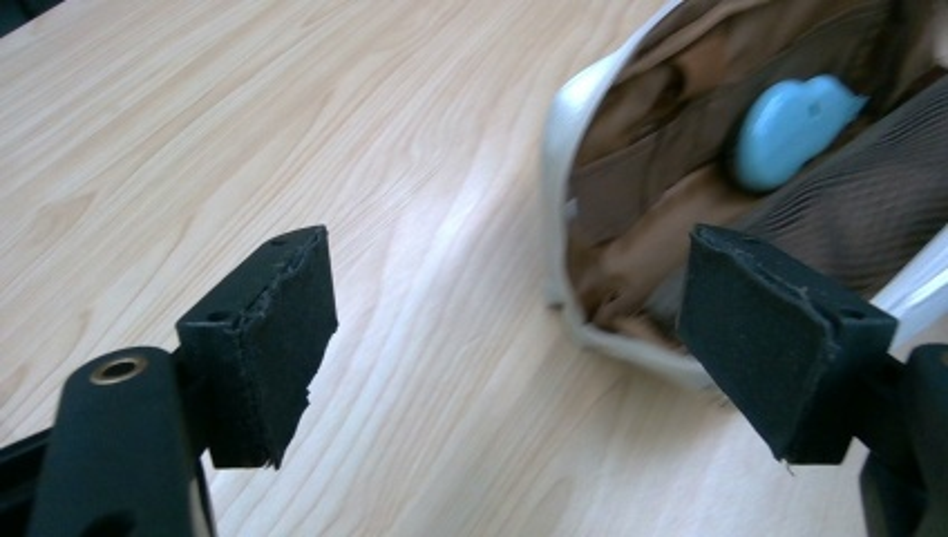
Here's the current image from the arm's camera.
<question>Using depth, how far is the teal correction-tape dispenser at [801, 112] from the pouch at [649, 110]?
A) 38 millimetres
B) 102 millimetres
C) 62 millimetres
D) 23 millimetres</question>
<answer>B</answer>
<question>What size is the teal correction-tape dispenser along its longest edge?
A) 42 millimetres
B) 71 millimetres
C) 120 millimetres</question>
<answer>B</answer>
